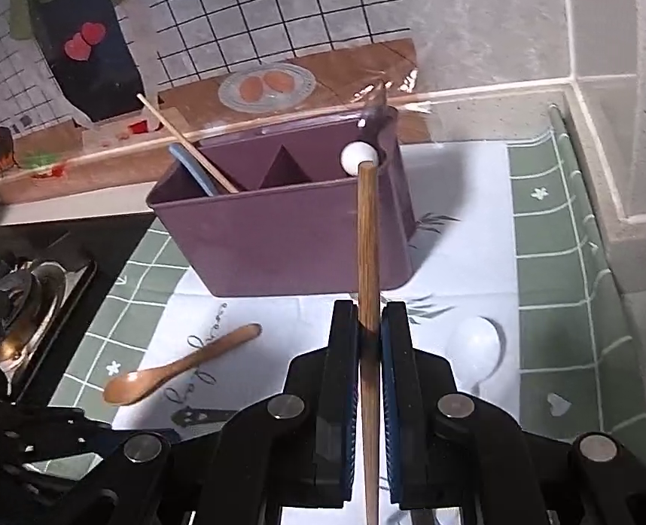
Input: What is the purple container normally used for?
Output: It is used for holding kitchen utensils.
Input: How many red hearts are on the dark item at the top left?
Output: There are two red hearts.
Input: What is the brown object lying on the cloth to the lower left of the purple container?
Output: A wooden spoon
Input: Give me the depth of the wooden chopstick at pixel column 368, row 257.
Output: Measured from the camera, the wooden chopstick at pixel column 368, row 257 is 13.2 cm away.
